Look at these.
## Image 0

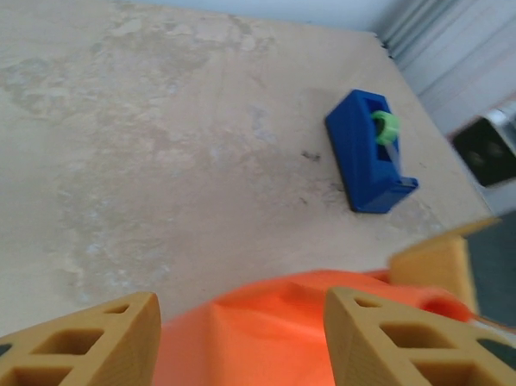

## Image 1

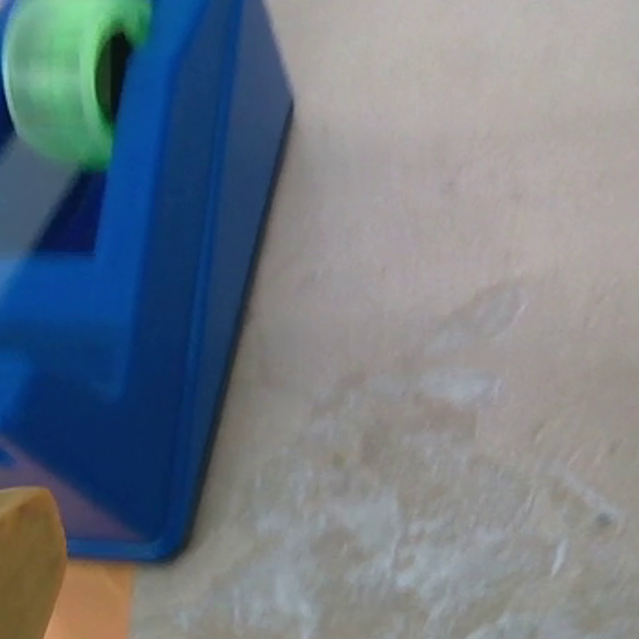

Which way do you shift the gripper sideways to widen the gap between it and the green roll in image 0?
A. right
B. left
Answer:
B
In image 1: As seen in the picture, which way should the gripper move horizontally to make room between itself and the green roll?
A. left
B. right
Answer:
B
